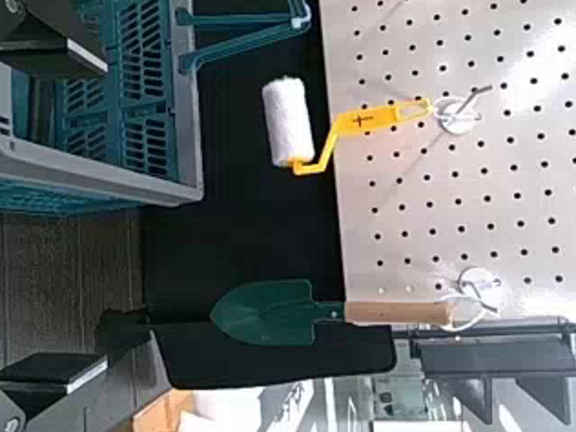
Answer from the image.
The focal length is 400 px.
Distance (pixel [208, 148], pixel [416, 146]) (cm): 25
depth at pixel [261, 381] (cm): 48
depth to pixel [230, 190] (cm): 49
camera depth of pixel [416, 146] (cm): 42
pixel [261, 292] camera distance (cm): 36
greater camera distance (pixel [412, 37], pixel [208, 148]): pixel [208, 148]
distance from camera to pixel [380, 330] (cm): 44
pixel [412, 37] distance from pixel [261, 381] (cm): 44
